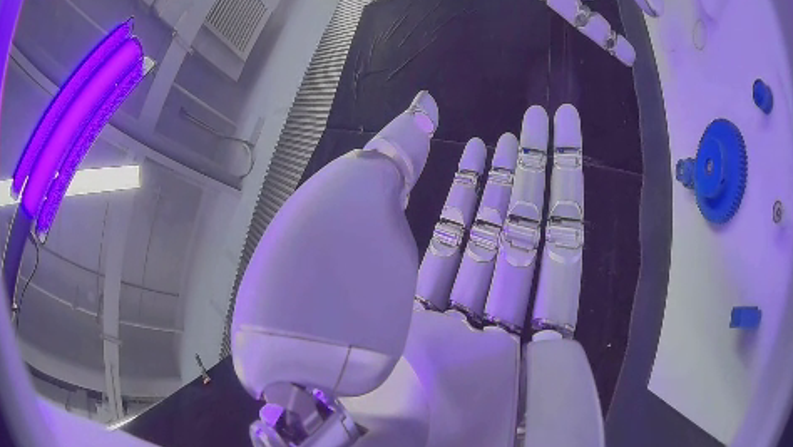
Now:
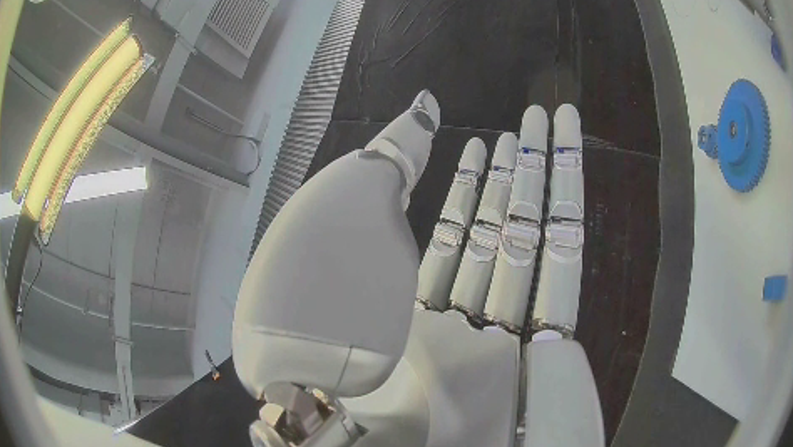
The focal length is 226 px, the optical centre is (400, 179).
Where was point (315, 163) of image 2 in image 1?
[308, 170]
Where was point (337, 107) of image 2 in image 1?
[332, 116]
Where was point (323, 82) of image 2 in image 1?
[319, 90]
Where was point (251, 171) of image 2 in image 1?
[244, 175]
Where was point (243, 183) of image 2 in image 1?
[235, 186]
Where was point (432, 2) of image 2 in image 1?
[429, 16]
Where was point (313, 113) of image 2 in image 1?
[308, 119]
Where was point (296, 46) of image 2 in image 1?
[293, 51]
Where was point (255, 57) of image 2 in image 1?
[251, 60]
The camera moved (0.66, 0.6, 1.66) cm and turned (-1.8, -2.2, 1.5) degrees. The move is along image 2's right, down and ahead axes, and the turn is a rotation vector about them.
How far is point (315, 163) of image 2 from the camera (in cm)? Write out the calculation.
Match in image 1: (308, 170)
Lens distortion: small
Corrected for the turn = (308, 170) rotated by (1.8, 2.2, -1.5) degrees = (318, 165)
Disparity in x = 318 - 315 = 3 px, too small to triangulate
Depth by eye ≈ 113.2 cm
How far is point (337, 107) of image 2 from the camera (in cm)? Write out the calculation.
Match in image 1: (332, 116)
Lens distortion: too large to triangulate
Depth by eye ≈ 116.7 cm
